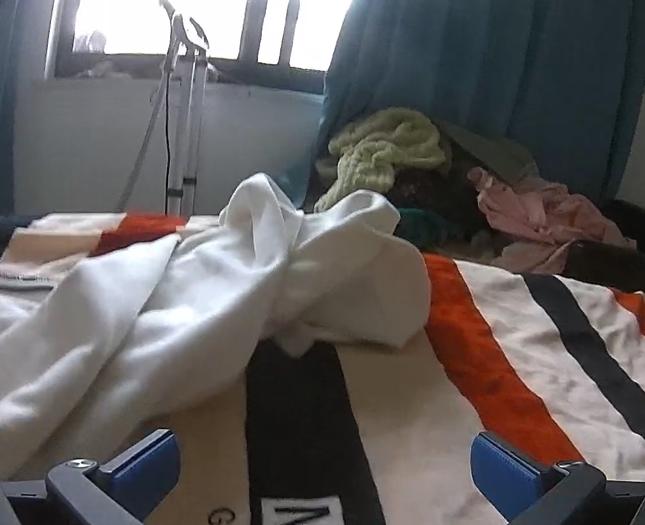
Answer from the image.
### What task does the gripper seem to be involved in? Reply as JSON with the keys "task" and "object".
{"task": "handling or folding fabric on a bed", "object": "crumpled white cloth"}

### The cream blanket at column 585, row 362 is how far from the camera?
Depth: 22.3 inches.

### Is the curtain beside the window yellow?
No, the curtain is blue.

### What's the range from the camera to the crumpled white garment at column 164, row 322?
It's roughly 13.2 inches from the lens.

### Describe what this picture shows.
A gripper with blue pads faces a crumpled white cloth lying on a striped bedcover, with a heap of fabrics, a curtain and a bright window behind it.

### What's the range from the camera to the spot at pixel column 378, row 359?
Looks like 18.8 inches.

